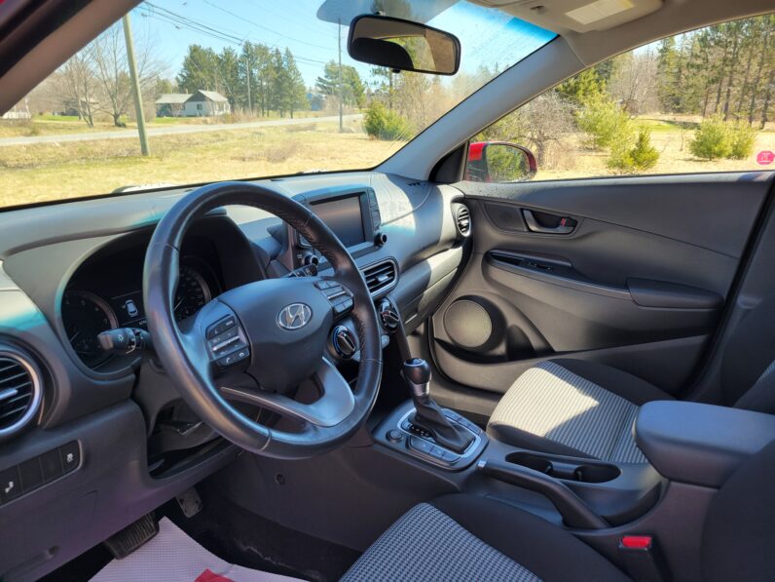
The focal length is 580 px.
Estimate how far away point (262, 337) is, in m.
0.717
